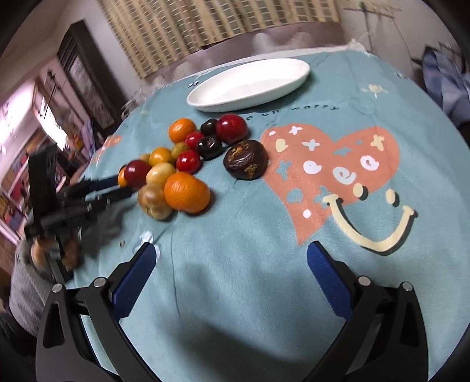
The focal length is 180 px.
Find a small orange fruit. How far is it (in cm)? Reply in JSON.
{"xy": [188, 194], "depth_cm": 15.1}
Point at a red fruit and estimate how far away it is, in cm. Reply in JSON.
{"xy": [231, 129], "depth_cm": 20.5}
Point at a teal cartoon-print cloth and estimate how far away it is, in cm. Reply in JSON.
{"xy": [232, 304], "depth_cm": 10.5}
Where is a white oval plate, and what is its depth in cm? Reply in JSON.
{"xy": [257, 83], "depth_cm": 33.3}
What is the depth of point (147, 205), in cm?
16.8
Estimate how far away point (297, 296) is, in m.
0.094
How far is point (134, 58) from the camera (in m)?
0.964
